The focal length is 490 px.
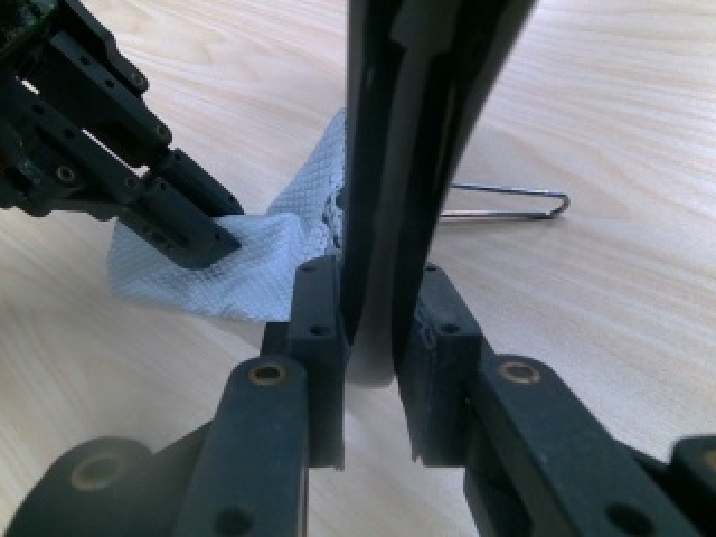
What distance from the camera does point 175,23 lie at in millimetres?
322

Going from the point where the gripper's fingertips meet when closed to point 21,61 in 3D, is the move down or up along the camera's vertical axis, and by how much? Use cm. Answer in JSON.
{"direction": "up", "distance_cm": 7.0}

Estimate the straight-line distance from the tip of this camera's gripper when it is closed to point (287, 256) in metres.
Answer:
0.08

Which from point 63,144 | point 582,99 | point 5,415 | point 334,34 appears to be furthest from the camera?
point 334,34

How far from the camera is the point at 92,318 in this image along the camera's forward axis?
0.20 m

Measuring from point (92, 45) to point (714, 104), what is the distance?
251mm

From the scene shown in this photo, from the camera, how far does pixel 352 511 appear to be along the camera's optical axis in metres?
0.15

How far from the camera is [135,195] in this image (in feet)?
0.51

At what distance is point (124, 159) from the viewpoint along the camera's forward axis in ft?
0.59

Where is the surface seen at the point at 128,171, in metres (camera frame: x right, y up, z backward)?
(-0.076, 0.032, -0.156)

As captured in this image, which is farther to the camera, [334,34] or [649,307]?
[334,34]

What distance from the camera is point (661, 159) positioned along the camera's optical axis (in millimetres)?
206

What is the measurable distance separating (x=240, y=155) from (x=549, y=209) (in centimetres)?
14.5

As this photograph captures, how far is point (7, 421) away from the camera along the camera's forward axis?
0.586 ft

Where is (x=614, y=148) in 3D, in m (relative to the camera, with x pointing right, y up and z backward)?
(0.107, 0.051, -0.212)

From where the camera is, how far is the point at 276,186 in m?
0.23

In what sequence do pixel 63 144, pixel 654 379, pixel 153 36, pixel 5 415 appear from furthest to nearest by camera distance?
pixel 153 36
pixel 5 415
pixel 654 379
pixel 63 144

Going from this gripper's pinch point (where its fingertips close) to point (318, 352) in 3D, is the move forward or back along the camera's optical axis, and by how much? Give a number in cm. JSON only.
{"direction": "back", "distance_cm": 4.7}

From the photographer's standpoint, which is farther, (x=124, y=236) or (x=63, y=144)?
(x=124, y=236)

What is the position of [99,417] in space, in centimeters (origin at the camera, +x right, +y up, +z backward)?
(-9.7, -5.6, -17.5)

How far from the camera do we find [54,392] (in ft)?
0.60

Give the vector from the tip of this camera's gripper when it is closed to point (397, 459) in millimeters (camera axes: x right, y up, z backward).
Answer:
(11, -54, -42)

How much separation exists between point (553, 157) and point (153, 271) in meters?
0.17

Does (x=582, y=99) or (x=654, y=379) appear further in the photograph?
(x=582, y=99)

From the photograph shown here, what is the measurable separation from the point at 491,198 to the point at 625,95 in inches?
3.34

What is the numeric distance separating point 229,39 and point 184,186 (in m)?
0.17
